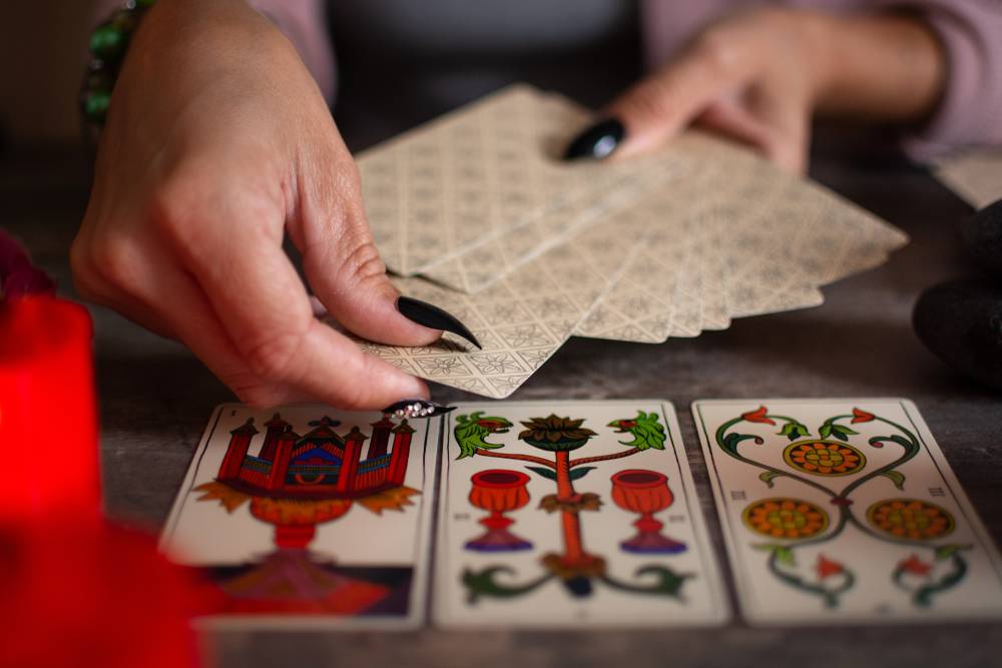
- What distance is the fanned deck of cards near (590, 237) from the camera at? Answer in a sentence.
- It's 39 cm away.
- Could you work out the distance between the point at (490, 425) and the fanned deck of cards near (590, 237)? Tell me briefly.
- Just about 8 cm.
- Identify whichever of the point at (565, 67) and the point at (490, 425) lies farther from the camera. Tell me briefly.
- Probably the point at (565, 67).
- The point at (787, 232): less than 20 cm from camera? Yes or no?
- No
